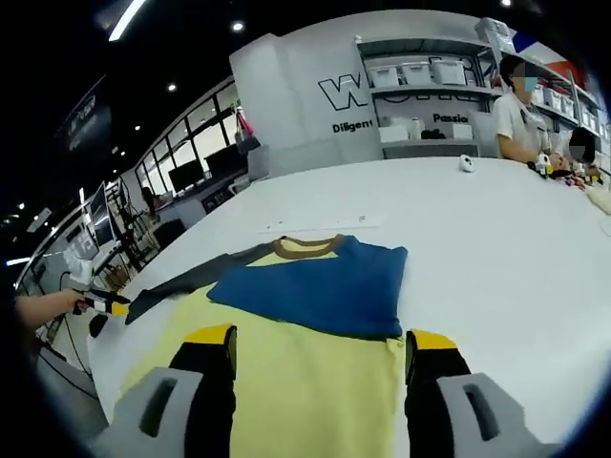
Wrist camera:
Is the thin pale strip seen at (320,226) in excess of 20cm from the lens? Yes
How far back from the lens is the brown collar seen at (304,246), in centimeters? 36.9cm
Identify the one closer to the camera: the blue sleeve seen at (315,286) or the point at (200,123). The blue sleeve seen at (315,286)
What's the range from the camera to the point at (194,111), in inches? 116.9in
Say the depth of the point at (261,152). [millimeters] 2090mm
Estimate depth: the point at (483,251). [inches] 9.1in
